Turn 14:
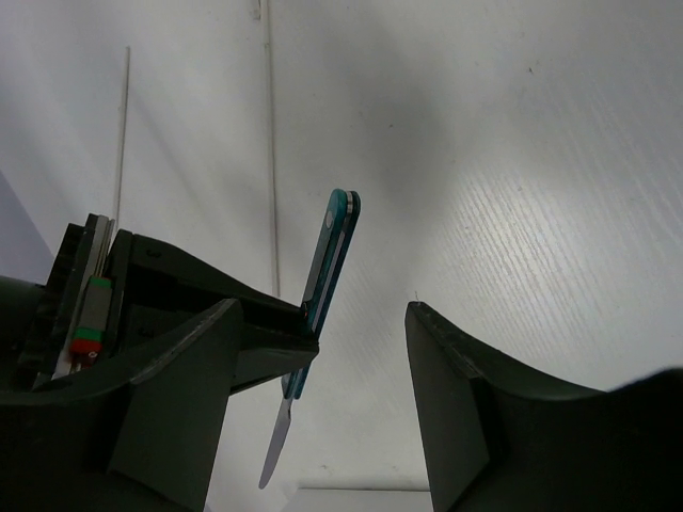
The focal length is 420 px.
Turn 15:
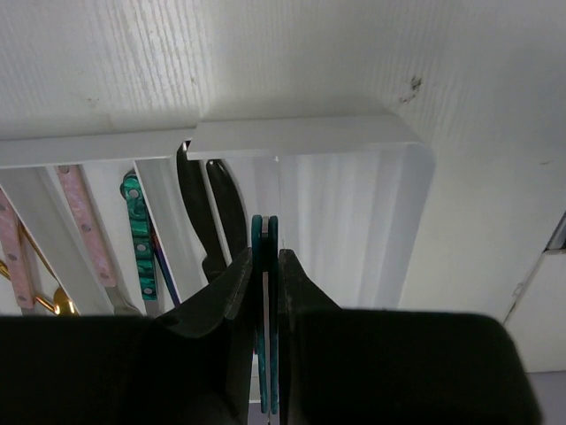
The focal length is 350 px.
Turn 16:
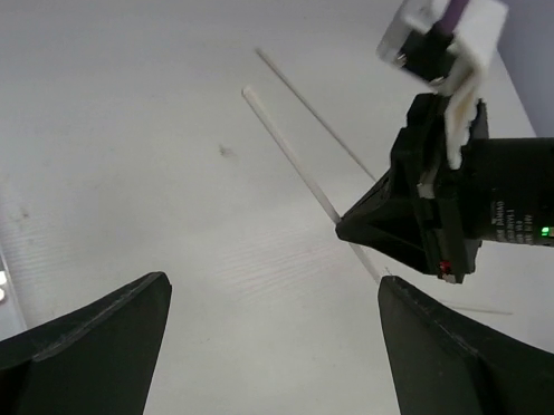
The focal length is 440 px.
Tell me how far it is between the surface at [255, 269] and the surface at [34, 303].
19.1cm

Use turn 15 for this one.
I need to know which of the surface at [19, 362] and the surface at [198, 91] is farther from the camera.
the surface at [198, 91]

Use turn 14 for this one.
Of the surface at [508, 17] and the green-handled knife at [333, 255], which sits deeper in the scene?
the surface at [508, 17]

